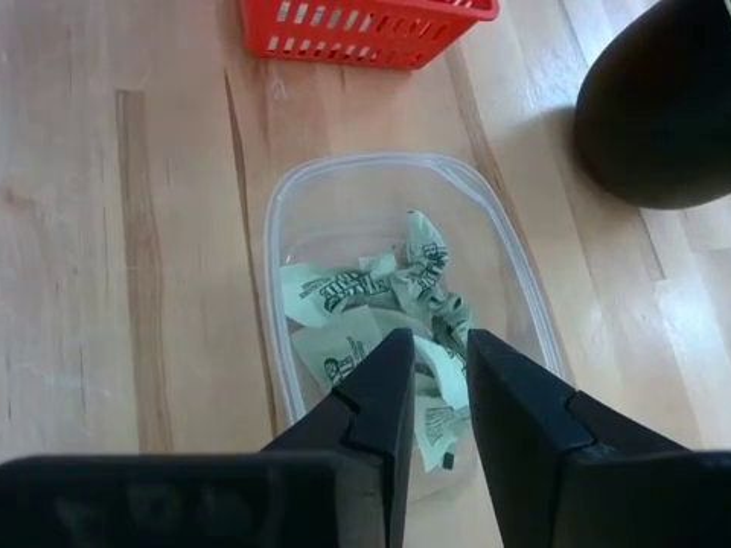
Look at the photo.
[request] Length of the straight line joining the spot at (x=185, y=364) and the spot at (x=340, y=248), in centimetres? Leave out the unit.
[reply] 7.7
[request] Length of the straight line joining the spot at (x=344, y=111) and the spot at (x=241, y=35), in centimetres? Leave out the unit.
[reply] 5.8
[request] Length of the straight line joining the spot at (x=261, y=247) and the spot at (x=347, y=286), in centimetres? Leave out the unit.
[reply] 4.0
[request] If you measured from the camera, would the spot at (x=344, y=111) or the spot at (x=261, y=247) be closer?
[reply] spot at (x=261, y=247)
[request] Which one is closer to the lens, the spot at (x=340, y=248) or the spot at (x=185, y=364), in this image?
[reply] spot at (x=185, y=364)
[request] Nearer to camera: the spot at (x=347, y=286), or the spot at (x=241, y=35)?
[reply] spot at (x=347, y=286)
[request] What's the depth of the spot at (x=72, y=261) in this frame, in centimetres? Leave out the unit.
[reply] 18.4
